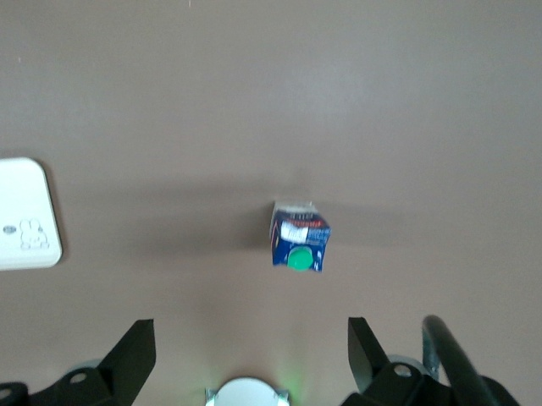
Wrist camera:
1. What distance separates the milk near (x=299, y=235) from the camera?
43.8 cm
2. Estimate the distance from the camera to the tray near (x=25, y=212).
64.9 cm
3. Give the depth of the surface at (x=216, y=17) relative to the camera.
56.7 cm
